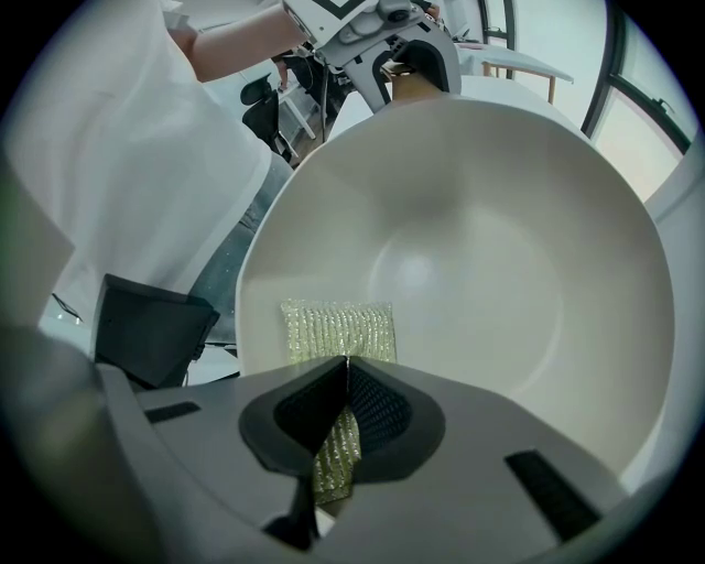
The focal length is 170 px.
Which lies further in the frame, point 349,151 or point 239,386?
point 349,151

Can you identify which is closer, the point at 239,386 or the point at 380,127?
the point at 239,386

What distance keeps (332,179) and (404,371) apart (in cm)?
15.7

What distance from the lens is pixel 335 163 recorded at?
13.2 cm

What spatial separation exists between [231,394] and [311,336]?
0.07 metres

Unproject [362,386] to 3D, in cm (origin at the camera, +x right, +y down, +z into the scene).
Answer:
(0.6, 6.1, 8.3)

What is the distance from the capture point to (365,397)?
0.264 ft

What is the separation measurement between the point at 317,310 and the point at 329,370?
53mm

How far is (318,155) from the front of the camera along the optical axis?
0.12m

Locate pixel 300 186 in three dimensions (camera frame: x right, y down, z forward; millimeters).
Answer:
(-42, -75, 124)

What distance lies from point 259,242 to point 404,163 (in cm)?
15.2

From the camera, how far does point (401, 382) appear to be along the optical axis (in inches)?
2.67

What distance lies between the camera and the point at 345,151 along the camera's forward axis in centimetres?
12.9

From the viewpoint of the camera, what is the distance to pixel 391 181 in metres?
0.15

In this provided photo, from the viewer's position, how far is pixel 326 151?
0.12 meters

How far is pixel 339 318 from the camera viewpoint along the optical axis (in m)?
0.13

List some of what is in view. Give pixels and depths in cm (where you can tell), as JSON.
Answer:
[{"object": "yellow-green scrubber", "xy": [336, 331], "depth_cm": 12.5}, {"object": "pan", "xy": [496, 253]}]
